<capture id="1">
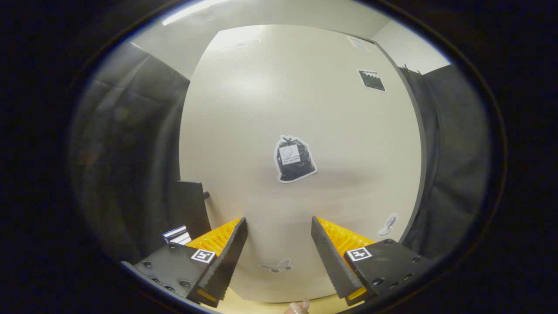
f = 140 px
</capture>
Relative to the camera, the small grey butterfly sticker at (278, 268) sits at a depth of 0.14 m.
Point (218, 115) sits 0.14 m from the camera.
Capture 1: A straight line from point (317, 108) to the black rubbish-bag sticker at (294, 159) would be 0.07 m long.
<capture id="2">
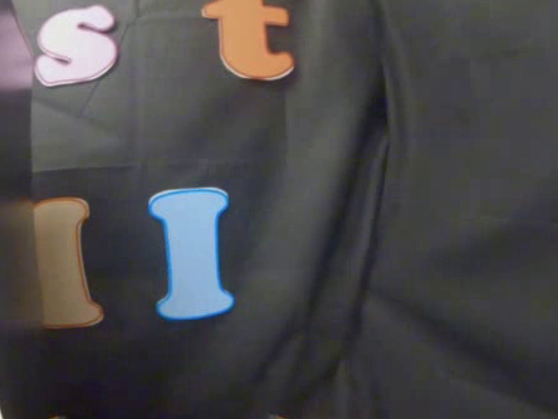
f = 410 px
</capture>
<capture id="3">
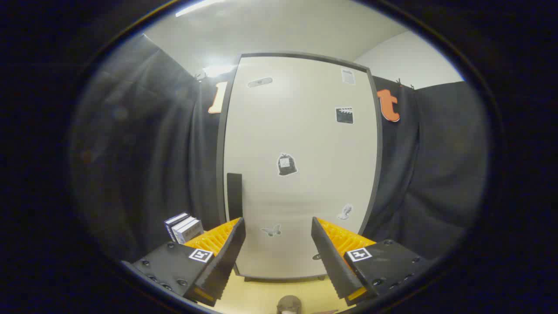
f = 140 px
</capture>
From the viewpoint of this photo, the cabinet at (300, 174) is 0.27 m away.
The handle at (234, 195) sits 0.24 m from the camera.
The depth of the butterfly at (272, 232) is 0.27 m.
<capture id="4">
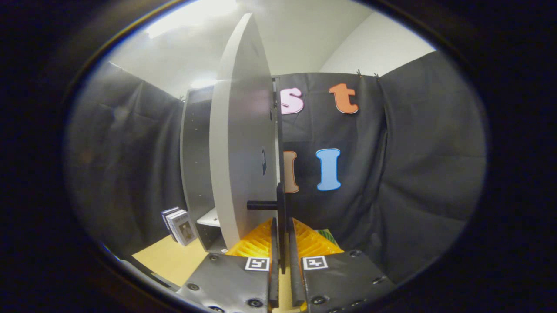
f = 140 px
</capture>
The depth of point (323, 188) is 0.83 m.
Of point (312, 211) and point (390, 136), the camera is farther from point (312, 211).
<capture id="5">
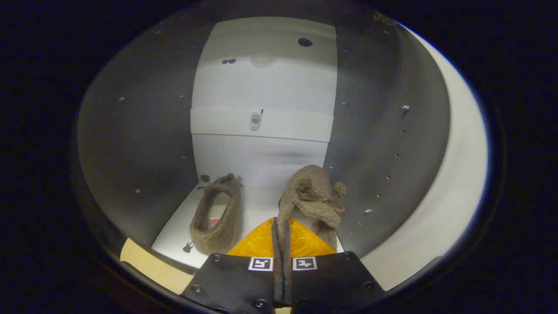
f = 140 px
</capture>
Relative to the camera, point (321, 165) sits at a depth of 0.38 m.
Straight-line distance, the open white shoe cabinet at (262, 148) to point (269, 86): 0.17 m.
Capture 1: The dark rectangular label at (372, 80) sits 0.14 m from the camera.
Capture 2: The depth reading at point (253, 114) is 0.75 m.
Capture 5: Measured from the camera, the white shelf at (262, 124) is 0.33 m away.
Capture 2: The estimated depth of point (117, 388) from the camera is 0.73 m.
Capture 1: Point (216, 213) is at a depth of 0.14 m.
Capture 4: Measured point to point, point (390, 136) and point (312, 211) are 0.73 m apart.
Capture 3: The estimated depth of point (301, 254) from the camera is 0.28 m.
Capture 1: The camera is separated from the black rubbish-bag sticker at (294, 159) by 0.14 m.
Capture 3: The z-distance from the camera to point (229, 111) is 0.25 m.
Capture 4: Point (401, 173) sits 0.58 m from the camera.
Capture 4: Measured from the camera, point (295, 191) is 0.87 m away.
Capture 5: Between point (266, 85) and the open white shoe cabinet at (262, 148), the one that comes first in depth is point (266, 85).
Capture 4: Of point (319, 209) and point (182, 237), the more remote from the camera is point (319, 209).
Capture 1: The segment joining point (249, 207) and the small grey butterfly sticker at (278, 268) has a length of 0.12 m.
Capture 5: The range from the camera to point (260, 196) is 0.36 m.
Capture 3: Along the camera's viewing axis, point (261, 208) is 0.27 m out.
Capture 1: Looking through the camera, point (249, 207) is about 0.14 m away.
